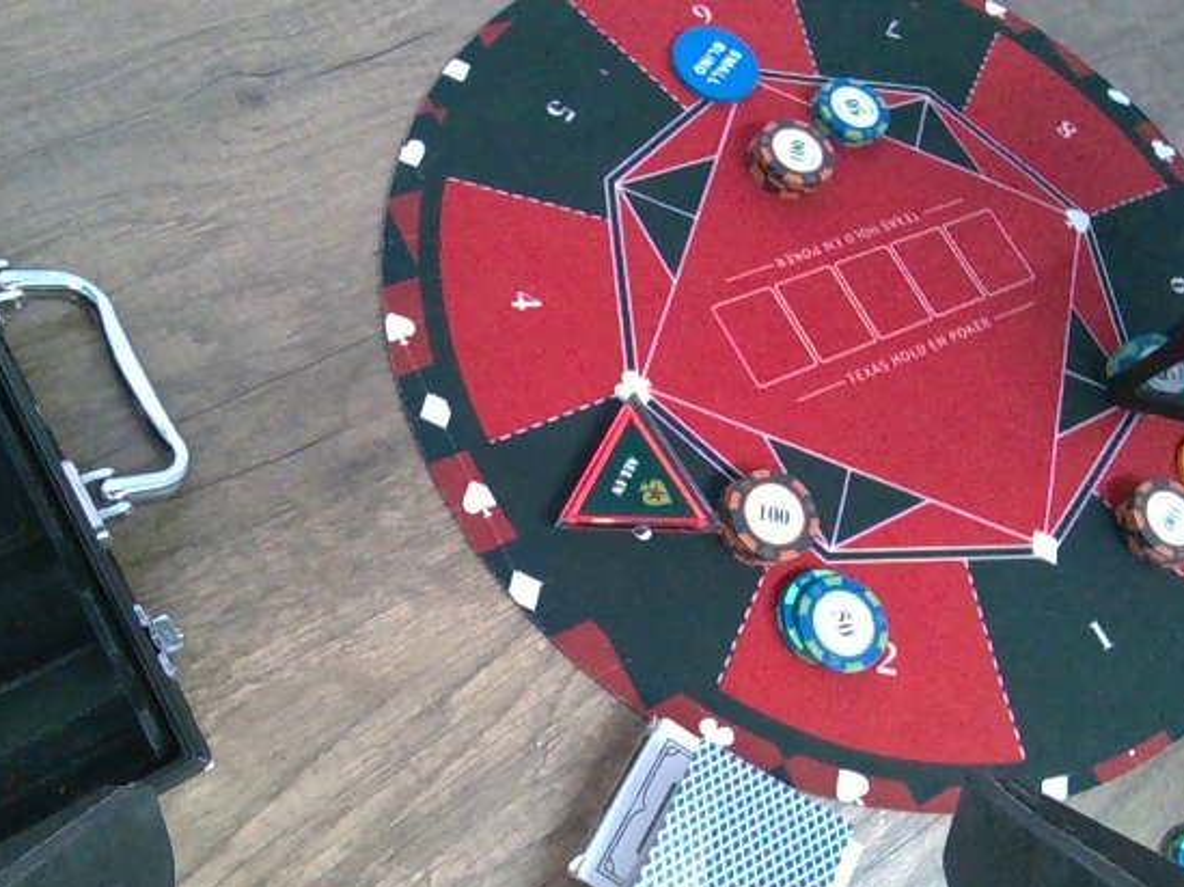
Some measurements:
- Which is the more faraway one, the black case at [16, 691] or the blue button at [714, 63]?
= blue button
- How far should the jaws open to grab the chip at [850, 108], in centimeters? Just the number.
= 4
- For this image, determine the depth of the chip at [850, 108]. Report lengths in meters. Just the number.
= 0.44
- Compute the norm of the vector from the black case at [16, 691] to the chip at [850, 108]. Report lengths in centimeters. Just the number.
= 47
